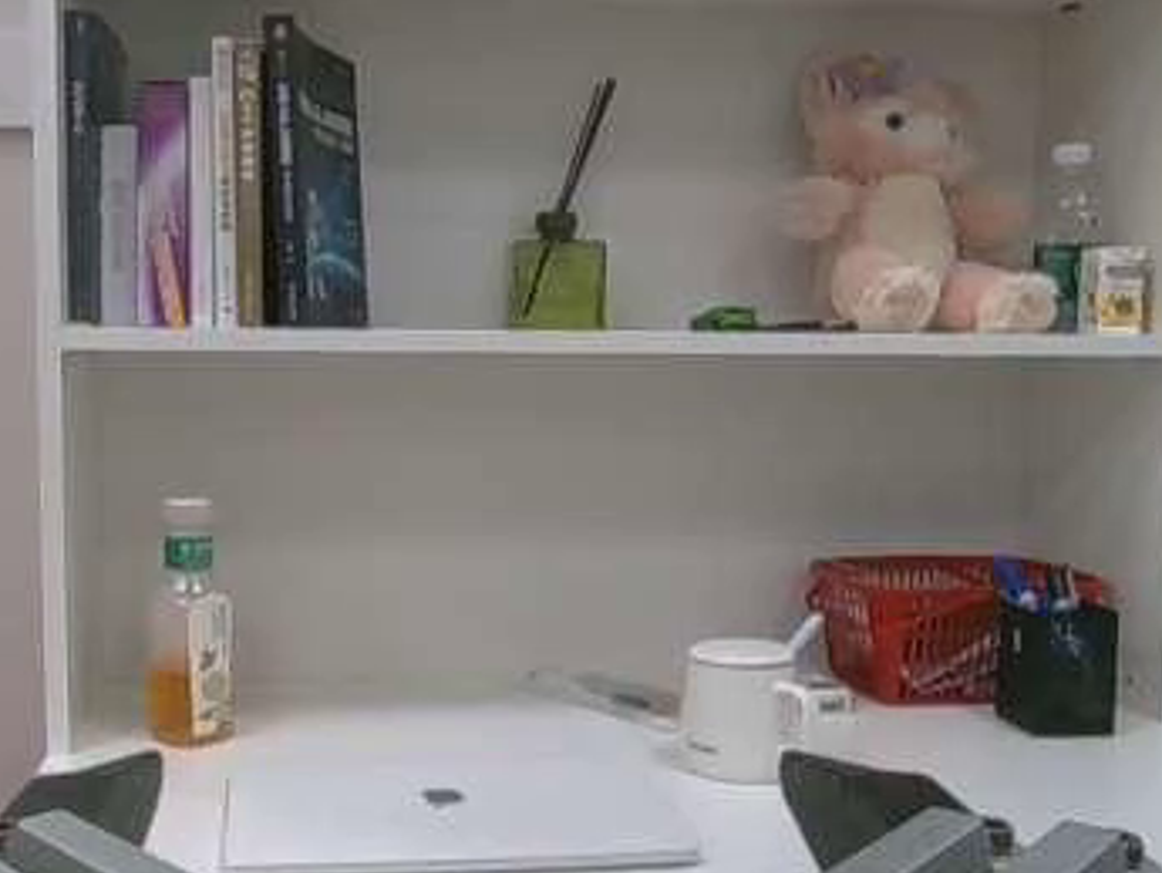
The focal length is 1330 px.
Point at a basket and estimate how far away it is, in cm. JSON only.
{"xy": [914, 621], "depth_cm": 121.4}
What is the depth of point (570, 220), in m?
1.28
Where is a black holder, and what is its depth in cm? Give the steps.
Location: (1055, 655)
Edges: (1055, 611), (1055, 736)
Apparent span = 736 - 611 = 125 px
Actual span: about 10.9 cm
Distance = focal length * actual span / apparent span = 1330 * 10.9 / 125 = 116.0 cm
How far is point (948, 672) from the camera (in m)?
1.24
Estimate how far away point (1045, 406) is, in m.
1.36
